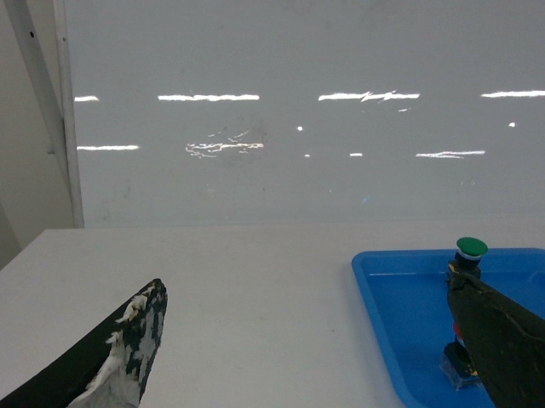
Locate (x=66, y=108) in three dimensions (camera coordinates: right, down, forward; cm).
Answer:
(-39.8, -19.6, 63.7)

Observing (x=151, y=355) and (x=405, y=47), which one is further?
(x=405, y=47)

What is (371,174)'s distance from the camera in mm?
687

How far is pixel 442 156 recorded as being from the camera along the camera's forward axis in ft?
2.257

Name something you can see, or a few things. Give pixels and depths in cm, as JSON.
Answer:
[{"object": "tray", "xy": [400, 298], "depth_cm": 48.7}]

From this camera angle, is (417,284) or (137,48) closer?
(417,284)

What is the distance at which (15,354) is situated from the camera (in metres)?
0.413

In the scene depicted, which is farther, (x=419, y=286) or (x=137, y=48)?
(x=137, y=48)

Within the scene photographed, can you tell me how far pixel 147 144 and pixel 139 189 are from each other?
89 mm

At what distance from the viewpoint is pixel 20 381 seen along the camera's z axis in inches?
15.02

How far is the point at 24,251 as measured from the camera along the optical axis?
59.4 cm

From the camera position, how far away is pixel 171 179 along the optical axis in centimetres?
67.1

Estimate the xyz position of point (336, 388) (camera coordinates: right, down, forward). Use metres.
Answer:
(0.061, 0.192, 0.374)

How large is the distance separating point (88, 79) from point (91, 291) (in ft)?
1.275

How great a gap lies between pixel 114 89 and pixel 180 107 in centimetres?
12.3

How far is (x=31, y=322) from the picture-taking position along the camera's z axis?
0.456 meters

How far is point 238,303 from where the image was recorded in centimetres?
48.9

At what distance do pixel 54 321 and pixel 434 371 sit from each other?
482 millimetres
